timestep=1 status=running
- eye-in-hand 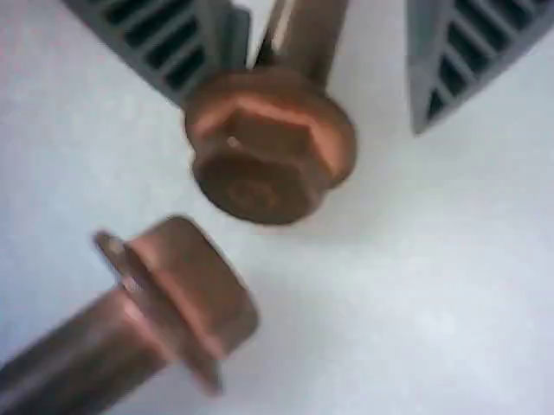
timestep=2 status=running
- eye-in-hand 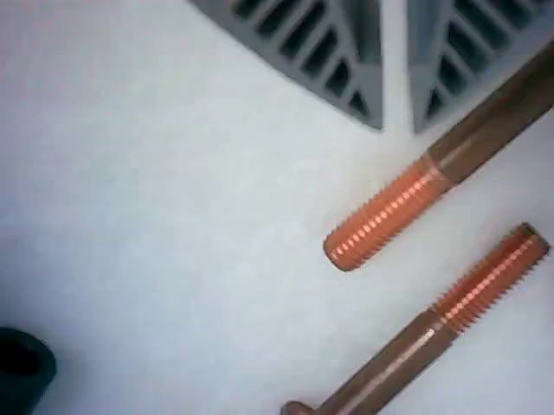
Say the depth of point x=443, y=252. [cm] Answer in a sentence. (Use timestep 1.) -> That's 13.9 cm.
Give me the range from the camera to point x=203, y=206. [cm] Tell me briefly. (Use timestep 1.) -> 13.1 cm from the camera.
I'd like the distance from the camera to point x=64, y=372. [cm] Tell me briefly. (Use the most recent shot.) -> 17.2 cm from the camera.
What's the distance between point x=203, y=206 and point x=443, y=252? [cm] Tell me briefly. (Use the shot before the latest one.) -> About 8.6 cm apart.
